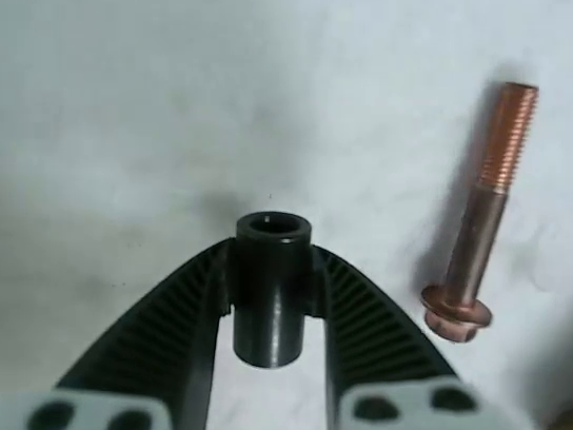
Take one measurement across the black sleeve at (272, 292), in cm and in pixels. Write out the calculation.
Physical size ≈ 4.1 cm
Edges: (264, 212), (281, 366)
Apparent size = √((281 - 264)² + (366 - 212)²) = 155 px
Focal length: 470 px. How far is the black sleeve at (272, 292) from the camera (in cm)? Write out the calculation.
Depth = focal length × physical size / apparent size = 470 × 4.1 / 155 = 12.4 cm
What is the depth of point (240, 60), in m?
0.126
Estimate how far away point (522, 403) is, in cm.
15.5
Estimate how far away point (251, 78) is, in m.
0.128
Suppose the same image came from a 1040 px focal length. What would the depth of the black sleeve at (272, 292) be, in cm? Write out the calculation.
Depth = focal length × physical size / apparent size = 1040 × 4.1 / 155 = 27.5 cm
